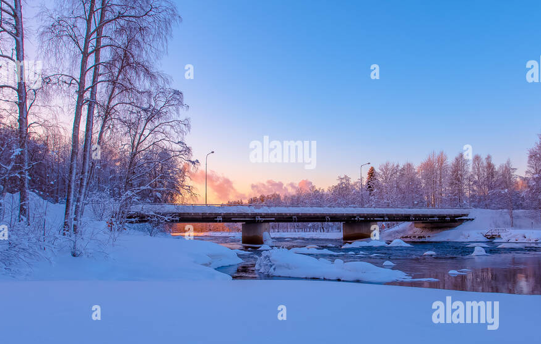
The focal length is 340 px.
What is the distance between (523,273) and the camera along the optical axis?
50.3 ft

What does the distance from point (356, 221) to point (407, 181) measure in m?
31.4

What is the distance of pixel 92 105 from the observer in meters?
11.9

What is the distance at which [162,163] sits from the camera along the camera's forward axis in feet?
72.1

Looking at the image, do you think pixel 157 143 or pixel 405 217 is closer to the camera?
pixel 157 143

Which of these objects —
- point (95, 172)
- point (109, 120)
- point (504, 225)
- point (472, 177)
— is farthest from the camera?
point (472, 177)

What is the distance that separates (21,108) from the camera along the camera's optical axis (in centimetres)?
1159

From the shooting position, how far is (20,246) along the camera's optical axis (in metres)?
8.52

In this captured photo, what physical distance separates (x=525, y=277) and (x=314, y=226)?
65.7 meters

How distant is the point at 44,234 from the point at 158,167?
504 inches

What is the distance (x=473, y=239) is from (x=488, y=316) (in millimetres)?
45581

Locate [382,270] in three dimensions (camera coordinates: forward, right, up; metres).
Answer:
(14.55, 4.99, -4.40)

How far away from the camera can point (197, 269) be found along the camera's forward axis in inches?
471

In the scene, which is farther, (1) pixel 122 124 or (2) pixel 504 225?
(2) pixel 504 225

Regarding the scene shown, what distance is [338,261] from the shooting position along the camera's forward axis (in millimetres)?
15789

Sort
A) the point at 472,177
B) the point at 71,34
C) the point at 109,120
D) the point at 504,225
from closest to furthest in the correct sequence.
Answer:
1. the point at 71,34
2. the point at 109,120
3. the point at 504,225
4. the point at 472,177

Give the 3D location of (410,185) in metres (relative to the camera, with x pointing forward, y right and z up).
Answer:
(71.32, 30.34, -3.07)

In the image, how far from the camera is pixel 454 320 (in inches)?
197

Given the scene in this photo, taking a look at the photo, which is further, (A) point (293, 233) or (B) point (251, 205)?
(A) point (293, 233)

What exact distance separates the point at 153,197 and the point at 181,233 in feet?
177

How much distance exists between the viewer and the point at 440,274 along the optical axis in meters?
15.3

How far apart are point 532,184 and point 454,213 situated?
10.3 m

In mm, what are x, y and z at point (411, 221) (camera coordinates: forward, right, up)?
(49535, 21236, -7529)
